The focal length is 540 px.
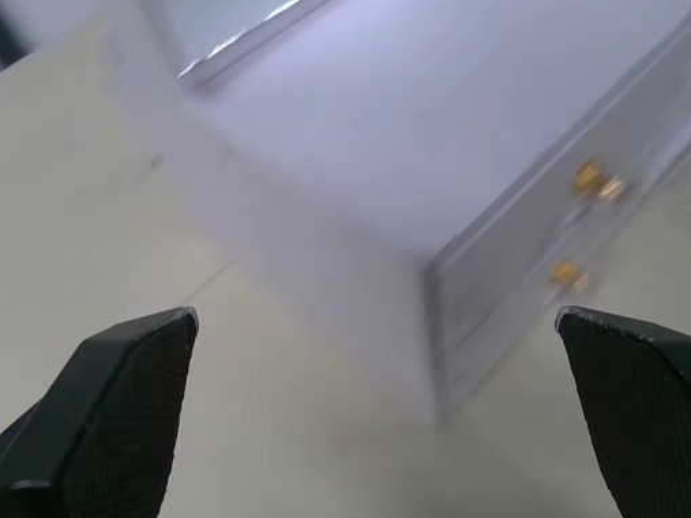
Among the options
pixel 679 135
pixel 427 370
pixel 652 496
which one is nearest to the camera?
pixel 652 496

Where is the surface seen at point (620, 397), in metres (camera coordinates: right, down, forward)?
(0.042, 0.021, 0.082)

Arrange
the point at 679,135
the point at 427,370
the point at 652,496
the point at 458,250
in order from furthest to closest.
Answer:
the point at 679,135, the point at 427,370, the point at 458,250, the point at 652,496

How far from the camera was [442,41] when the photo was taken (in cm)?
20.8

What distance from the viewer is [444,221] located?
0.151 m

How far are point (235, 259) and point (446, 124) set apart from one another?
166 mm

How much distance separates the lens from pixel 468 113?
180mm

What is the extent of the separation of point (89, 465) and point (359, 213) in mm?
112

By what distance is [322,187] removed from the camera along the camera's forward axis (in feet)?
0.557

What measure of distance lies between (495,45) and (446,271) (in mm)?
102

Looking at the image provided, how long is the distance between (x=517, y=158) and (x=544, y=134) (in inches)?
0.54

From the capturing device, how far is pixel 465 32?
0.684ft

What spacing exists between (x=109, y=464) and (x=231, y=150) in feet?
0.478

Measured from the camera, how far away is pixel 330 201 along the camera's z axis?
0.540 feet

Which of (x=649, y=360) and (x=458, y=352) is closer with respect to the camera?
(x=649, y=360)

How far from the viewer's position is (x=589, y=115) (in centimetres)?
16.9

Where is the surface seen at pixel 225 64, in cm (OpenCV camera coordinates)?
(-5.0, -8.0, 22.2)

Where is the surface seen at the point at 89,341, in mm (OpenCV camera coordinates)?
(-36, 12, 73)

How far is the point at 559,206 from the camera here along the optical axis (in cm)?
18.5

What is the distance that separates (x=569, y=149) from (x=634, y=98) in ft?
0.149

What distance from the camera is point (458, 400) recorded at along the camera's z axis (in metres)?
0.218

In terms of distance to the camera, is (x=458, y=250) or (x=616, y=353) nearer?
(x=616, y=353)
